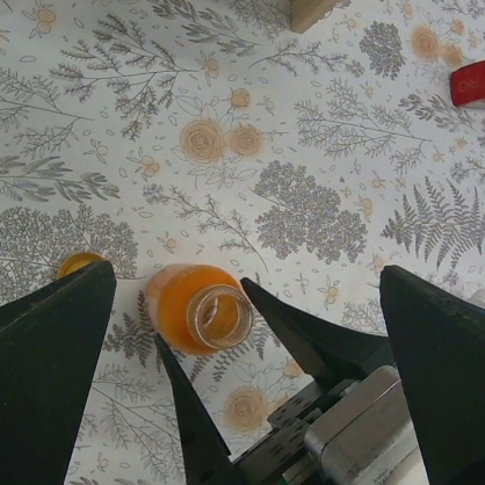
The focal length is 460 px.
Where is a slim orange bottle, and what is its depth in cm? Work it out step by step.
Pixel: (201, 311)
Edge pixels: (199, 265), (199, 354)
Span in pixels = 354 - 265 = 89 px
Actual span ≈ 5.9 cm
Depth = focal length · actual span / span in pixels = 460 · 5.9 / 89 = 30.5 cm
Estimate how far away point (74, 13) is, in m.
0.36
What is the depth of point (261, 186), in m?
0.42
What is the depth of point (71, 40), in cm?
36.3
